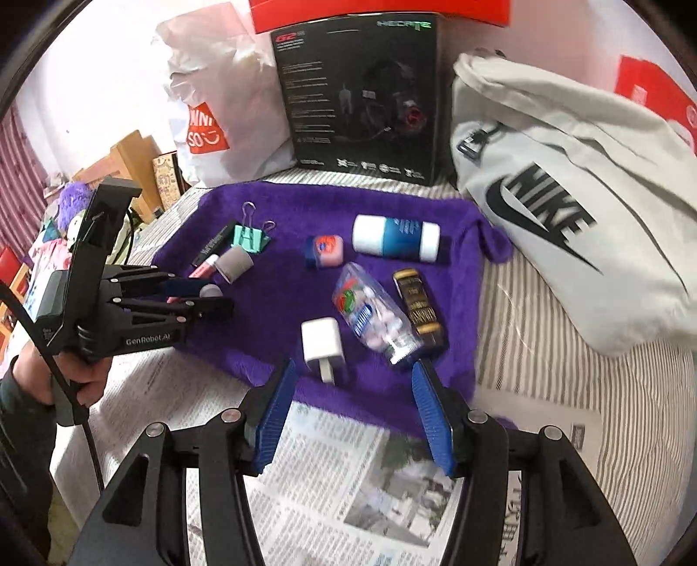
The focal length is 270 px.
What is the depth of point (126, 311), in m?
0.132
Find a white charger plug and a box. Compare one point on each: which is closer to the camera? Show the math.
White charger plug: at (323, 350), depth ≈ 17.5 cm
Box: at (359, 79), depth ≈ 24.0 cm
Depths: 17.5 < 24.0
Answer: white charger plug
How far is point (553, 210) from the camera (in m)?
0.175
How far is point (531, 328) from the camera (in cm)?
20.0
